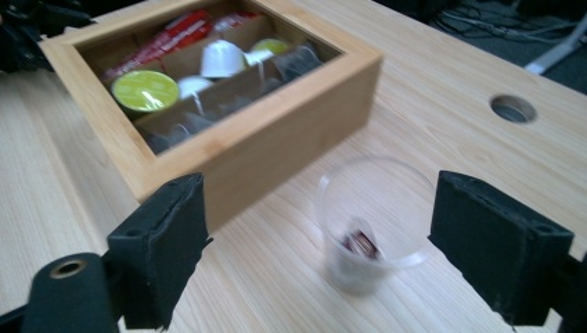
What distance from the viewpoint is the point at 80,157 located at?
310 mm

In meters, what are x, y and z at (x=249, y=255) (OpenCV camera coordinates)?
(-0.035, 0.073, 0.245)

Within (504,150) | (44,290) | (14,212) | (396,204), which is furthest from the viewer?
(504,150)

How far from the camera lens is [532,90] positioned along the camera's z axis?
365 millimetres

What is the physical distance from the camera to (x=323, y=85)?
0.241 meters

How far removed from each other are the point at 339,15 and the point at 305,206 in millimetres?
351

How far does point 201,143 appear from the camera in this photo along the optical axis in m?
0.205

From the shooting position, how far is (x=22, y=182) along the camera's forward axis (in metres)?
0.292

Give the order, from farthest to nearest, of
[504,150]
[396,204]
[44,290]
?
[504,150] > [396,204] > [44,290]

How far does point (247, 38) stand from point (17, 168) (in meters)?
0.272

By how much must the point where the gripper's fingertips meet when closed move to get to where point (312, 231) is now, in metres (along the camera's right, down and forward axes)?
(0.008, 0.049, 0.145)

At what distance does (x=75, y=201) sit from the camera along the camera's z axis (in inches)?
10.96

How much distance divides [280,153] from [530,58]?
1775mm

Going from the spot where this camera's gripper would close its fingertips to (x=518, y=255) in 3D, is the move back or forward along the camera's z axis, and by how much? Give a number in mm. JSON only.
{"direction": "back", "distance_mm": 47}

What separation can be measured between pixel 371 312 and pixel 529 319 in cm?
16.7

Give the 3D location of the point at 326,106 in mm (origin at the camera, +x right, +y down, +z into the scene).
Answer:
(28, -51, 254)

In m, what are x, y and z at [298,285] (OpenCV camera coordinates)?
(0.004, 0.091, 0.231)

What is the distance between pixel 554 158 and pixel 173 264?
37.4cm

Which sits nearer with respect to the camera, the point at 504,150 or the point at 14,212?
the point at 14,212

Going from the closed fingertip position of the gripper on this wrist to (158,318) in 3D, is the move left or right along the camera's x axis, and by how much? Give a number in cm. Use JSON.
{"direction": "left", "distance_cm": 3.8}

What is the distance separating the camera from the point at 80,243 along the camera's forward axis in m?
0.253

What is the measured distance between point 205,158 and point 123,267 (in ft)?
0.456

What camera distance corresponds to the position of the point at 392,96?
1.187 feet

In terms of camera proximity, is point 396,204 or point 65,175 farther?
point 65,175

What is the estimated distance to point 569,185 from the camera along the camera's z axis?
28.2 centimetres

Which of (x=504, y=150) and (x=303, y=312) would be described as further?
(x=504, y=150)

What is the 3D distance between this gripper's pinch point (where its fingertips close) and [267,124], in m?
0.114
